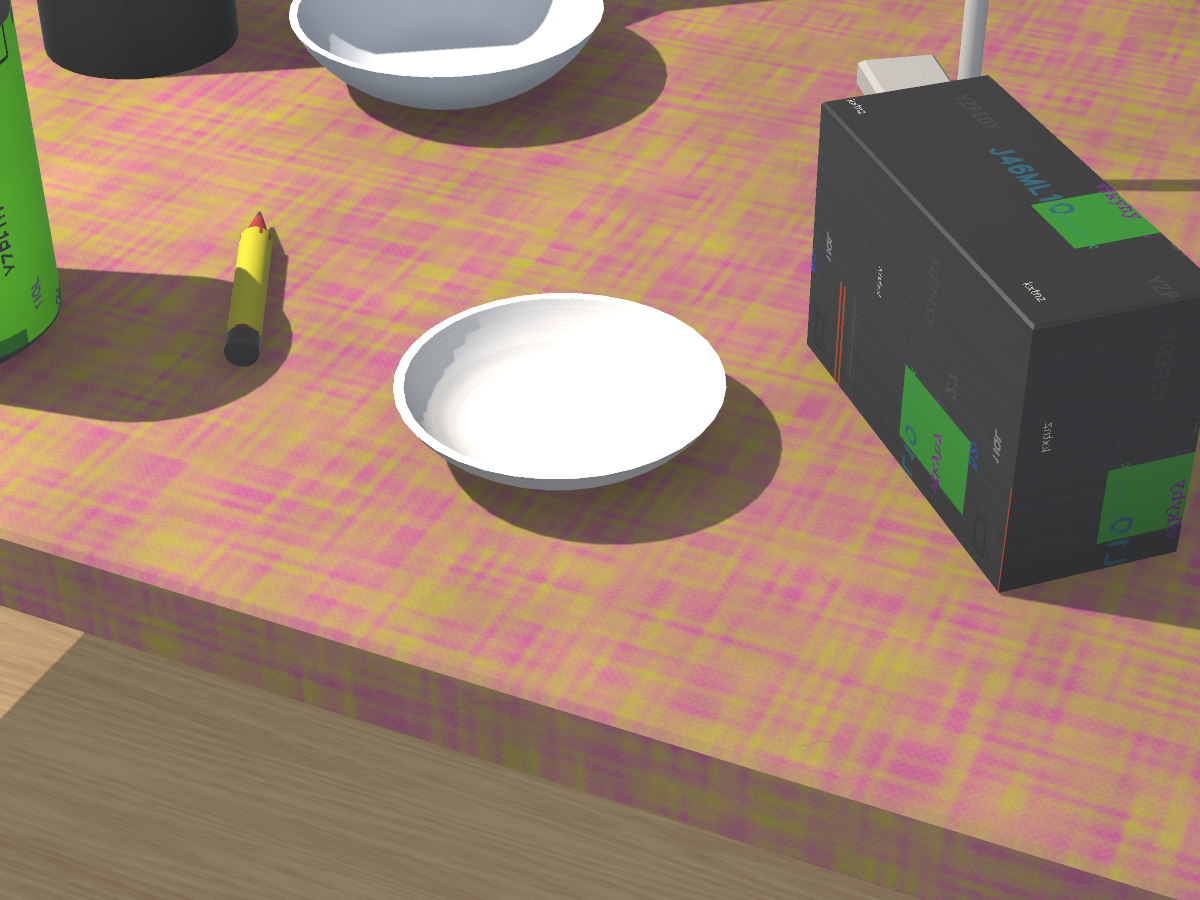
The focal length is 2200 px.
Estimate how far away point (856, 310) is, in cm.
64.2
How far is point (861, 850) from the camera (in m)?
0.54
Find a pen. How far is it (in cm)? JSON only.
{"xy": [249, 295], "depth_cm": 69.1}
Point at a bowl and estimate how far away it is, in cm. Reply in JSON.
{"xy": [444, 46], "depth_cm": 85.2}
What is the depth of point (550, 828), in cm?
149.7
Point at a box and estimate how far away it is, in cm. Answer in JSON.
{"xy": [1006, 329], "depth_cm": 55.1}
